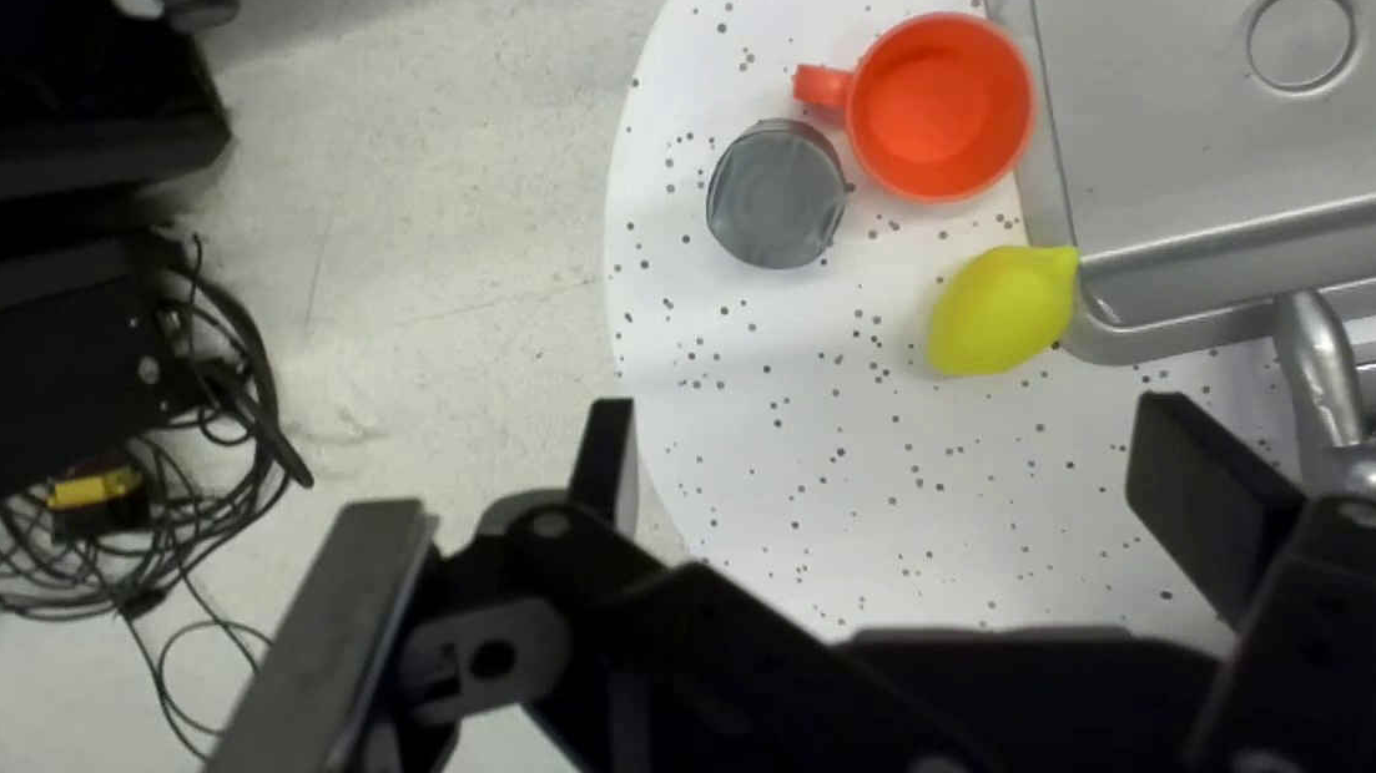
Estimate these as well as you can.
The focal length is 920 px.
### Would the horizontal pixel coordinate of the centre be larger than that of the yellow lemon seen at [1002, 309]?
no

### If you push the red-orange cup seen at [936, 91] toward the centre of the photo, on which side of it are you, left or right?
right

